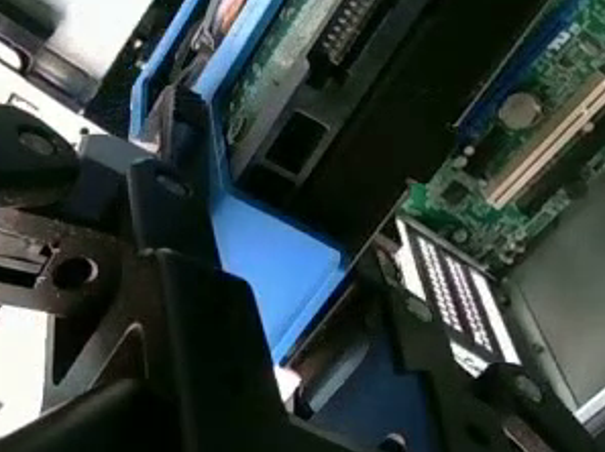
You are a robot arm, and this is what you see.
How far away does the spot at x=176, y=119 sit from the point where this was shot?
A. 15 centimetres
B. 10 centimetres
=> A. 15 centimetres
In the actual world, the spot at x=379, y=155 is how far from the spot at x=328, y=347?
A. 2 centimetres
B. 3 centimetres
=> B. 3 centimetres
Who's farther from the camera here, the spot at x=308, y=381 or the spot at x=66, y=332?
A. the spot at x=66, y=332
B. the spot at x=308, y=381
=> B. the spot at x=308, y=381
